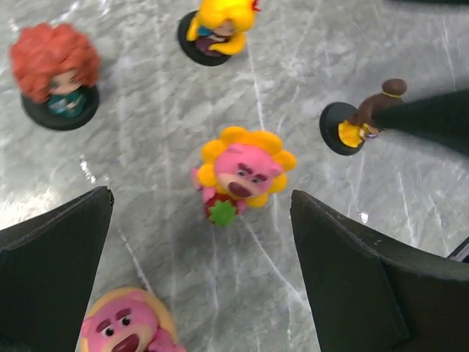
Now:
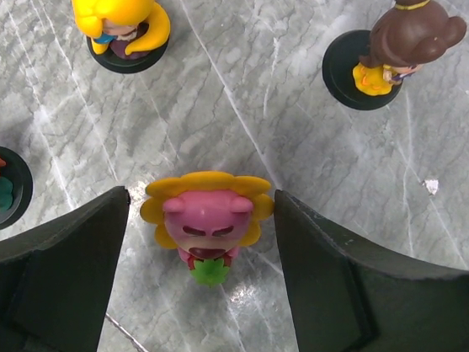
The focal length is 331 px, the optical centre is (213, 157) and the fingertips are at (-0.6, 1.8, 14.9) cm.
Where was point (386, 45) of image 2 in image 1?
[370, 112]
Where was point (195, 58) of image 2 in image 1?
[245, 74]
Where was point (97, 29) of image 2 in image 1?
[218, 23]
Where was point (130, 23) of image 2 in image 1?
[240, 30]
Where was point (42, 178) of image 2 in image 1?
[107, 106]
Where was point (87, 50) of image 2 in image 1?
[176, 35]
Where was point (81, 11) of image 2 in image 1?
[216, 7]
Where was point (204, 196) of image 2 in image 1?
[258, 150]
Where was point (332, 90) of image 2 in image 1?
[322, 132]
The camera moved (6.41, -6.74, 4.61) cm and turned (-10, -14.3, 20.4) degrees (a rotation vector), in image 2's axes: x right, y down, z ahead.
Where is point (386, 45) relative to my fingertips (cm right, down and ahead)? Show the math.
Match in image 1: (370, 112)
Lens distortion: small
With the camera's turn undone = (370, 112) rotated by (10, 14.3, -20.4) degrees = (455, -43)
Parallax in y = -43 - 45 = -88 px
Pixels from centre = -43 - 157 = -200 px
Depth = (focal length * move down - pixels from centre * move ahead) / parallax = (331 * (-6.74) - (-200) * 4.61) / (-88) = (-2230.94 - (-922)) / (-88) = -1308.94 / (-88) = 14.9 cm
Right of the camera = (x - centre x) * depth / focal length = (386 - 213) * 14.9 / 331 = 7.8 cm
Down from the camera = (y - centre y) * depth / focal length = (45 - 157) * 14.9 / 331 = -5.0 cm
Offset = (right, down, depth) - fingertips = (7.8, -5.0, 14.9) - (-0.6, 1.8, 14.9) = (8.4, -6.8, 0.0) cm
Between the fingers? no
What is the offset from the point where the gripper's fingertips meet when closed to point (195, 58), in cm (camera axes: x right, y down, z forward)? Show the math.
Match in image 1: (245, 74)
Lens distortion: small
With the camera's turn undone = (245, 74) rotated by (10, 14.3, -20.4) degrees = (289, -18)
Parallax in x = 289 - 195 = 94 px
Pixels from centre = 289 - 213 = 76 px
Depth = (focal length * move right - pixels from centre * move ahead) / parallax = (331 * 6.41 - 76 * 4.61) / 94 = (2121.71 - 350.36) / 94 = 1771.35 / 94 = 18.8 cm
Right of the camera = (x - centre x) * depth / focal length = (195 - 213) * 18.8 / 331 = -1.0 cm
Down from the camera = (y - centre y) * depth / focal length = (58 - 157) * 18.8 / 331 = -5.6 cm
Offset = (right, down, depth) - fingertips = (-1.0, -5.6, 18.8) - (-0.6, 1.8, 14.9) = (-0.4, -7.4, 3.9) cm
Between the fingers? no
